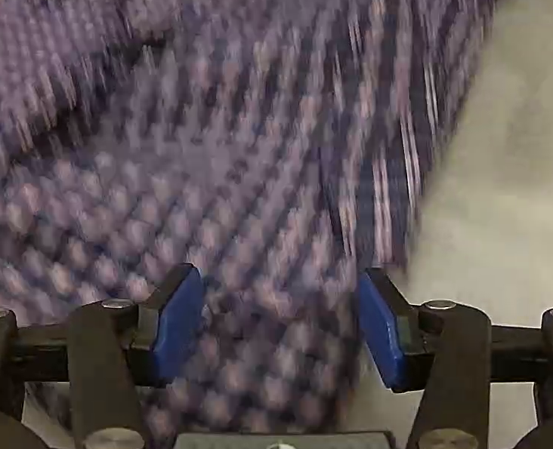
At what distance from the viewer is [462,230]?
0.262 meters

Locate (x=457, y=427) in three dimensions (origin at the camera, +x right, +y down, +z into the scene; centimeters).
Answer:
(2.1, 2.5, 6.3)

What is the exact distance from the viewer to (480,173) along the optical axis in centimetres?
28.3

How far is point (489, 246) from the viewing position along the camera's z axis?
254mm

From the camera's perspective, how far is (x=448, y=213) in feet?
0.883

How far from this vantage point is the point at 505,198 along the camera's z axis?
0.270m

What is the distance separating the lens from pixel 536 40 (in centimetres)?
35.1

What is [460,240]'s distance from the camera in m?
0.259

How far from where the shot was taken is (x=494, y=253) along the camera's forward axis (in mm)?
251

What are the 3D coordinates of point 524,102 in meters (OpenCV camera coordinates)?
(0.150, -0.070, 0.313)

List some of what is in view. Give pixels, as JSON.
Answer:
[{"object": "garment", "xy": [173, 132]}]
